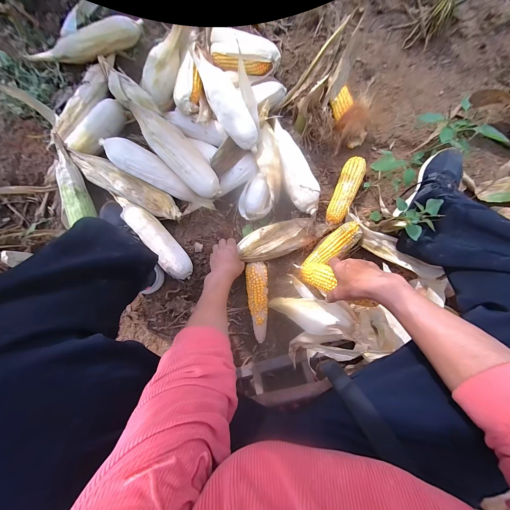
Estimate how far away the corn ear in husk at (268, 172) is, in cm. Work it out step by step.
Endpoints: (270, 126), (244, 218)
Physical size ≈ 25.0 cm
Apparent size = √((270 - 244)² + (218 - 126)²) = 96 px
Focal length ≈ 220 px
Depth = focal length · physical size / apparent size = 220 · 25.0 / 96 = 57.3 cm
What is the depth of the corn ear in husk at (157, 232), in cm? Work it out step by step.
Endpoints: (114, 195), (184, 279)
Physical size ≈ 27.4 cm
Apparent size = √((184 - 114)² + (279 - 195)²) = 109 px
Depth = focal length · physical size / apparent size = 220 · 27.4 / 109 = 55.3 cm
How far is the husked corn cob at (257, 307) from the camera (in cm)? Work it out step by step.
Endpoints: (256, 262), (258, 343)
Physical size ≈ 21.5 cm
Apparent size = √((258 - 256)² + (343 - 262)²) = 81 px
Depth = focal length · physical size / apparent size = 220 · 21.5 / 81 = 58.4 cm
